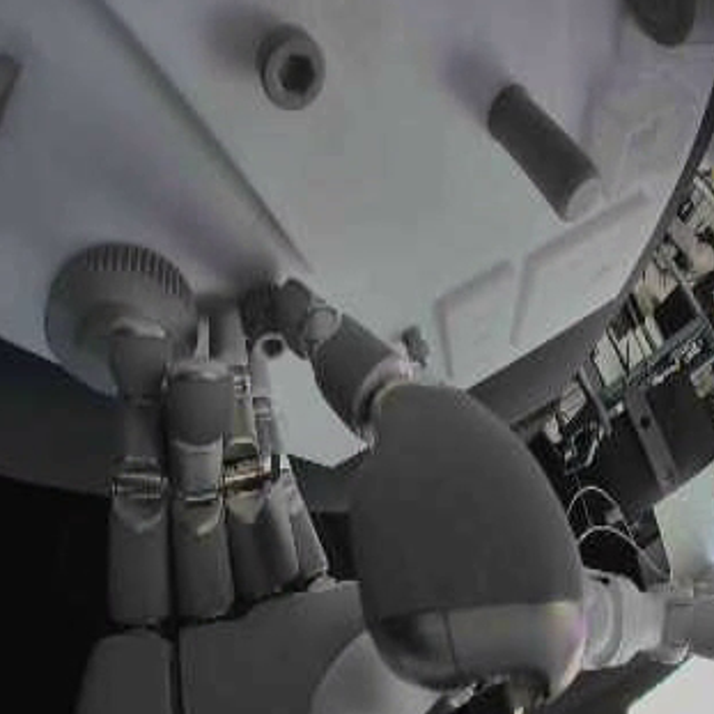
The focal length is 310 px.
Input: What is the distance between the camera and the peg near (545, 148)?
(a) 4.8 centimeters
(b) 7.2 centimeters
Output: (b) 7.2 centimeters
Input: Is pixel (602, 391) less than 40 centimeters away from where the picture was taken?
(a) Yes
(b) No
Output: (b) No
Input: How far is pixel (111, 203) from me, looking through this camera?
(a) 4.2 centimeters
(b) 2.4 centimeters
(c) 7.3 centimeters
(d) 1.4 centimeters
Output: (c) 7.3 centimeters
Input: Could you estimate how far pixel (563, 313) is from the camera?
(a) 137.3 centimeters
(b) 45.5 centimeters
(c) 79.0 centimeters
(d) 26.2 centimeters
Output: (d) 26.2 centimeters
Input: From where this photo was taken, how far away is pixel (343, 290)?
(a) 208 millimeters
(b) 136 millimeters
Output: (b) 136 millimeters
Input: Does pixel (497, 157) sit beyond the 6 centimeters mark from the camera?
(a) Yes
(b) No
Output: (a) Yes
